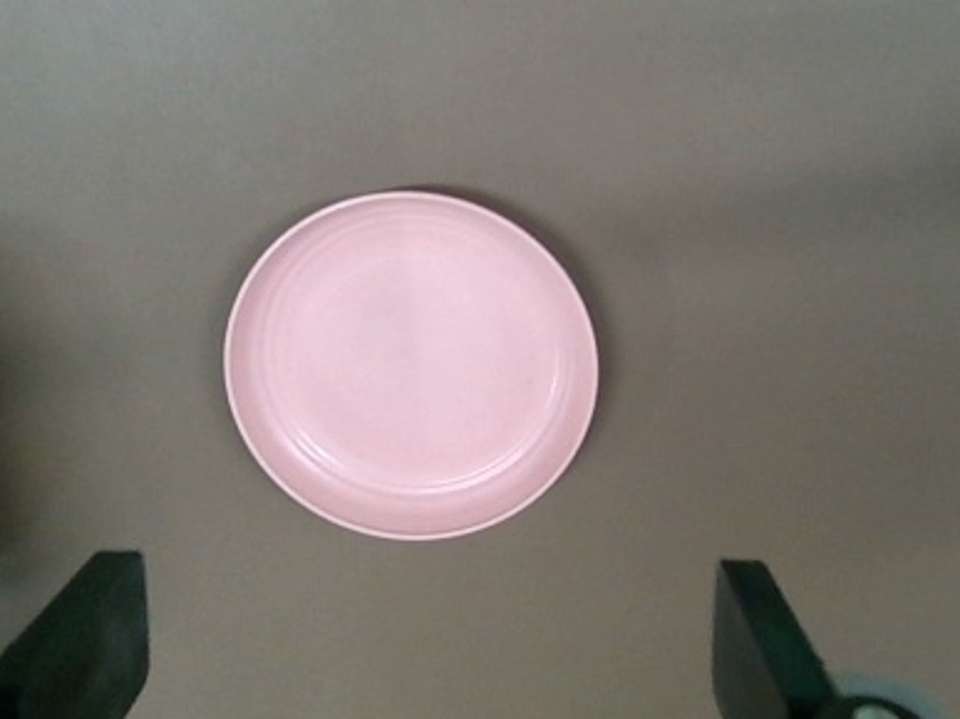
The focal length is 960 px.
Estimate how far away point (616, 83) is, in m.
0.49
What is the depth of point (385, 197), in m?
0.49
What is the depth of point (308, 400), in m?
0.53
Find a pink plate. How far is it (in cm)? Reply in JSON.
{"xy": [413, 343], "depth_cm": 52.5}
